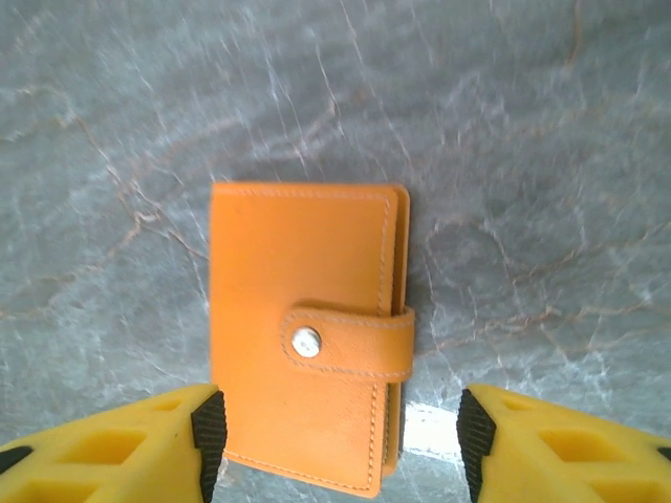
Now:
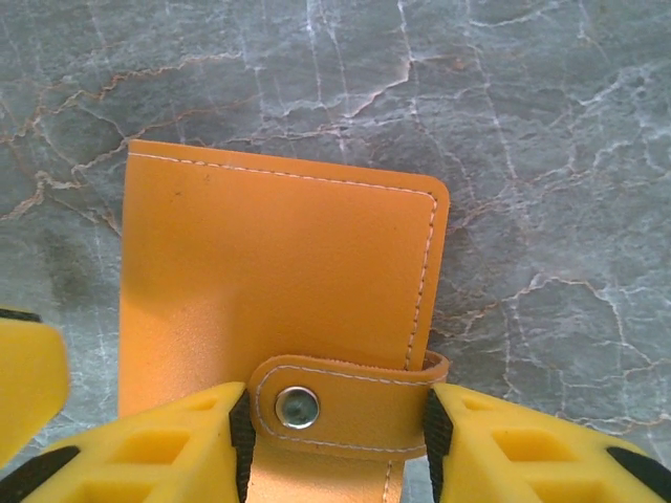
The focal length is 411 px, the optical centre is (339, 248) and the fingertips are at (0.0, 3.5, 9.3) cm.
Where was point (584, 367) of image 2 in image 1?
[484, 281]
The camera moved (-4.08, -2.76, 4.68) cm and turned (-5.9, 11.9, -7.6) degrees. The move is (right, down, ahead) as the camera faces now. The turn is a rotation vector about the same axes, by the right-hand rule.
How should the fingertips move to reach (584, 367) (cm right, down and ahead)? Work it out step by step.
Match in image 1: (484, 281)
Lens distortion: small
With the camera's turn undone = (484, 281) rotated by (5.9, -11.9, 7.6) degrees = (391, 250)
Shift in x = 391 - 584 = -193 px
Pixels from centre = 391 - 339 = 52 px
Depth = (focal length · move right - pixels from centre · move ahead) / shift = (411 · (-4.08) - 52 · 4.68) / (-193) = (-1676.88 - 243.36) / (-193) = -1920.24 / (-193) = 9.9 cm
Right of the camera = (x - centre x) · depth / focal length = (584 - 339) · 9.9 / 411 = 5.9 cm
Down from the camera = (y - centre y) · depth / focal length = (367 - 248) · 9.9 / 411 = 2.9 cm
From the fingertips = (right, down, depth) - fingertips = (5.9, 2.9, 9.9) - (0.0, 3.5, 9.3) = (5.9, -0.6, 0.6) cm
If I closed now, would that point be between the fingertips? no
